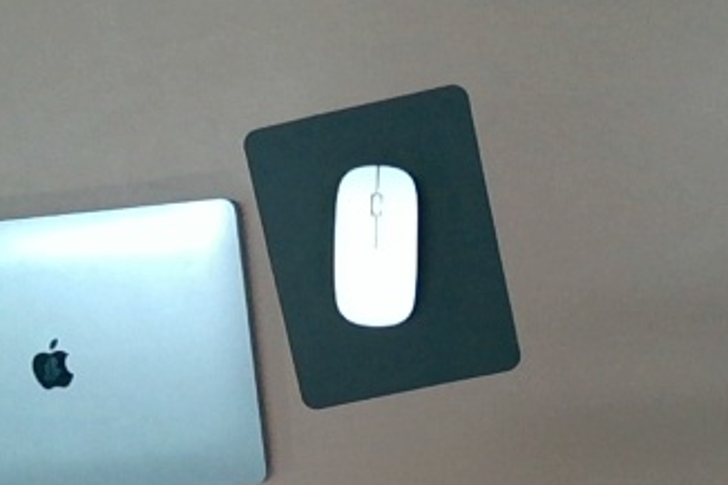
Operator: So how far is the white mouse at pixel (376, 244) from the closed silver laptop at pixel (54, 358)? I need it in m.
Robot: 0.255 m
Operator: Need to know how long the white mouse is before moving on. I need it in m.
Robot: 0.114 m
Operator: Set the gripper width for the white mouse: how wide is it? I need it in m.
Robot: 0.060 m
